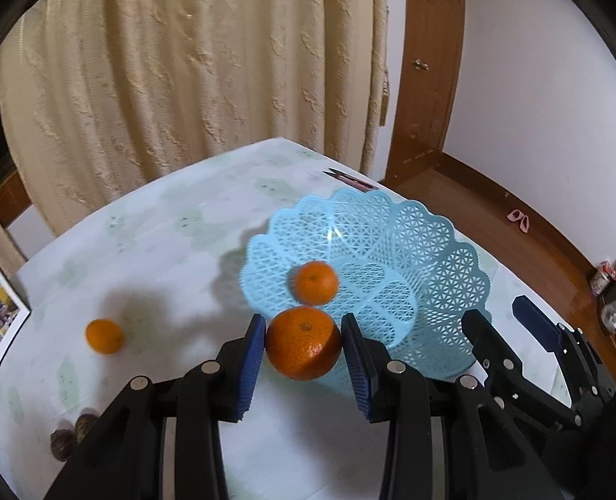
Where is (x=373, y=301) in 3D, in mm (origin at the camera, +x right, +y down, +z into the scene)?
(63, 49, 228)

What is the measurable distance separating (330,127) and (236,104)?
0.362 meters

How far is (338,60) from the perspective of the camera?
2.145 feet

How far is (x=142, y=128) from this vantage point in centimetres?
41.2

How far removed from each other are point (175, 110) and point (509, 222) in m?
2.401

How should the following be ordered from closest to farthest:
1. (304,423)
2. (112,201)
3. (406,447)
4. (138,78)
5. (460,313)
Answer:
(406,447), (304,423), (460,313), (138,78), (112,201)

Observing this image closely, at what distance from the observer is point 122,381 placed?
6.28 inches

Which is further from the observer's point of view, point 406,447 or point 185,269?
point 185,269

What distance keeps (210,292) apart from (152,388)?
0.605 ft

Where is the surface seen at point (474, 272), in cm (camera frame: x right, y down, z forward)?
(15.7, 2.0, 19.4)

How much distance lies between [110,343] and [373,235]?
0.987ft

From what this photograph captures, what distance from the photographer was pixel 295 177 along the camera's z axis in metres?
0.390

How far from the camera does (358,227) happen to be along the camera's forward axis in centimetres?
27.3

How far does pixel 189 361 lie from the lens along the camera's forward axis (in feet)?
0.603

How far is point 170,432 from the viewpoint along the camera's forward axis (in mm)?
134

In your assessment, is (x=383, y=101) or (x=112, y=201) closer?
(x=112, y=201)

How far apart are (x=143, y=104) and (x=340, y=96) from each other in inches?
25.18

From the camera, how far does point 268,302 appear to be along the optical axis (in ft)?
0.634

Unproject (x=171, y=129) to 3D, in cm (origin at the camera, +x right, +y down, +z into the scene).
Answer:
(-37.3, -33.8, 54.8)

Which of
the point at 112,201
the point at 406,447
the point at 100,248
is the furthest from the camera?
the point at 112,201

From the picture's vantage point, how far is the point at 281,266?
0.230 meters

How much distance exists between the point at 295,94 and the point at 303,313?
30.31 inches

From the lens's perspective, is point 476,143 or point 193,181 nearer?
point 193,181
